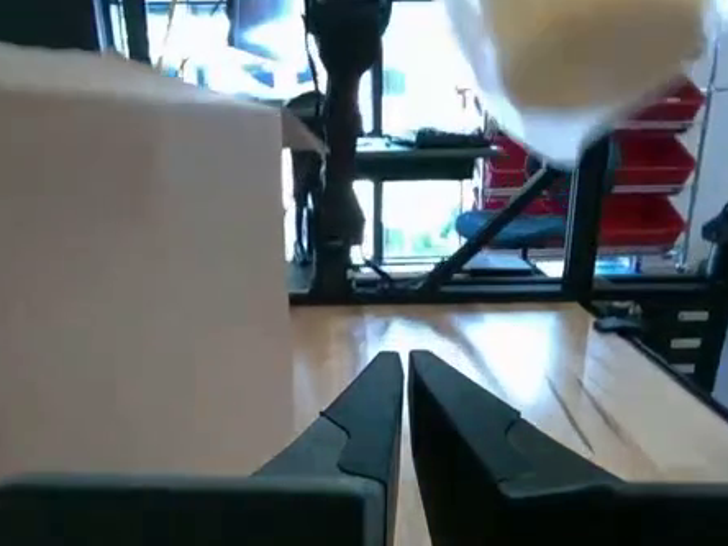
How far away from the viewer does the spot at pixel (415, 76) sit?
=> I'd say 262.8 cm.
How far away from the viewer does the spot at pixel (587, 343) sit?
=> I'd say 61.9 cm.
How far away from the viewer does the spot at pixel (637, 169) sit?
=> I'd say 247.4 cm.
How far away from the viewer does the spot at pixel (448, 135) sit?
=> I'd say 120.2 cm.
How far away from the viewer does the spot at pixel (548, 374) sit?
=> I'd say 54.7 cm.
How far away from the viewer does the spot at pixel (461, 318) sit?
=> I'd say 69.7 cm.
